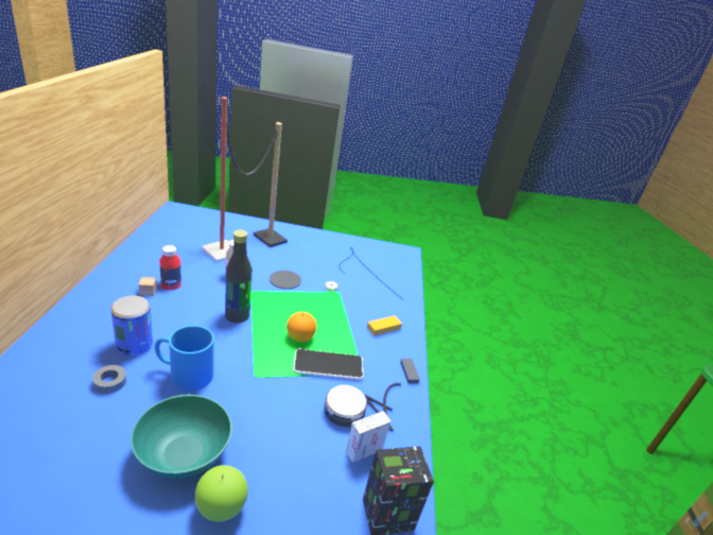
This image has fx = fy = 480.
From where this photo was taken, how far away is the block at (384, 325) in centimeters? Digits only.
121.6
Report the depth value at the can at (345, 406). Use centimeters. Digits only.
95.3
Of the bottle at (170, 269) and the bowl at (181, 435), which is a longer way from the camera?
bottle
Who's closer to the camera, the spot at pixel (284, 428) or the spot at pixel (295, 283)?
spot at pixel (284, 428)
